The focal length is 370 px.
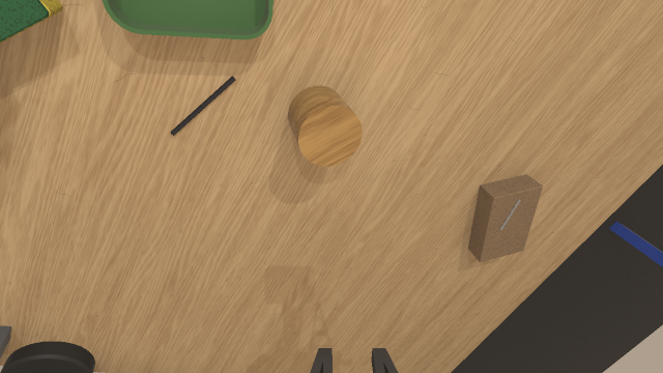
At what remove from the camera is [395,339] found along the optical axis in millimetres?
611

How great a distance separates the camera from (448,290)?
0.57m

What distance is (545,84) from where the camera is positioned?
41.1 cm

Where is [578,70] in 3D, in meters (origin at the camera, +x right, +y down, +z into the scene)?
(0.277, -0.129, 0.413)

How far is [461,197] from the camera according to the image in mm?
472

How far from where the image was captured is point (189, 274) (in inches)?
16.68

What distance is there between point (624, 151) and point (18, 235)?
0.72 metres

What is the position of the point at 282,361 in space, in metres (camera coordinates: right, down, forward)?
(-0.075, 0.266, 0.561)

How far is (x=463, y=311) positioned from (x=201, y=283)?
1.407 ft

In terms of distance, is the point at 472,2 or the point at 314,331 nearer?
the point at 472,2

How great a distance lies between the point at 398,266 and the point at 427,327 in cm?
17.6

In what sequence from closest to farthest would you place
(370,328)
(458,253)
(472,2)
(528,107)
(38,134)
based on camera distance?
(38,134) < (472,2) < (528,107) < (458,253) < (370,328)

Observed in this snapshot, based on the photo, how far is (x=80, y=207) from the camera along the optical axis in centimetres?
34.7

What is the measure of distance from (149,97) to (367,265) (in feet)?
1.08

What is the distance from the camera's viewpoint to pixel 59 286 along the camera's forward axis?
1.271 feet

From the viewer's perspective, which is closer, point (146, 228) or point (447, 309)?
point (146, 228)

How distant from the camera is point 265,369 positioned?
56.2 cm

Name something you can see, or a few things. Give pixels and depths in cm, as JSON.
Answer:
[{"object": "box", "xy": [496, 212], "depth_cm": 46.0}, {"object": "cylinder", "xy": [324, 125], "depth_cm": 30.8}]
